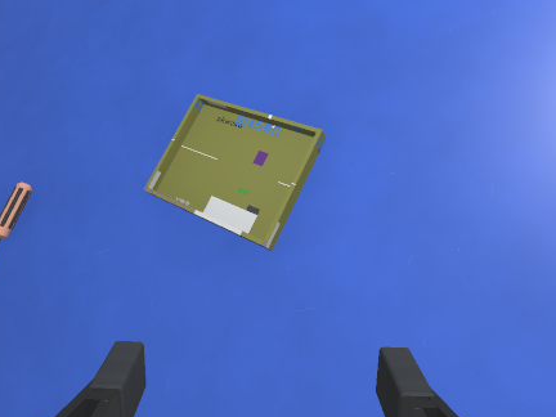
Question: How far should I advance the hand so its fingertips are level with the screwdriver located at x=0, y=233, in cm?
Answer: 23.3cm

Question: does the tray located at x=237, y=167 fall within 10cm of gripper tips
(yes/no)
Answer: no

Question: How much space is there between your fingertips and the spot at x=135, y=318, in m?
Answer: 0.204m

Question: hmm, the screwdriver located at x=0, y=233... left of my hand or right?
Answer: left

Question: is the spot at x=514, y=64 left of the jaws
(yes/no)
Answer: no

